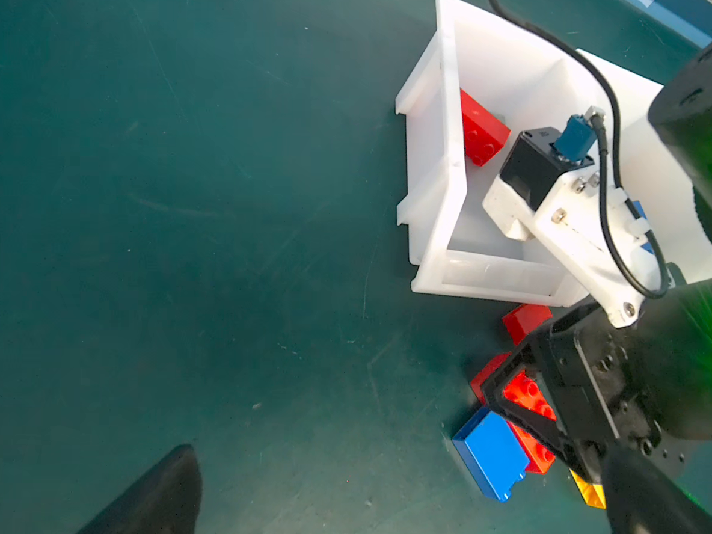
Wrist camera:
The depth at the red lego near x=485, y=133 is 12.3 in.
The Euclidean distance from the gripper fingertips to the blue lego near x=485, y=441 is 6.8 in.
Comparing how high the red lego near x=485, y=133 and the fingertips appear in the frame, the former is higher.
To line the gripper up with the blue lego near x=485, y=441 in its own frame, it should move 2.1 in right and 5.2 in down.
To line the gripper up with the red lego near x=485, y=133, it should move 2.8 in right and 0.0 in up.
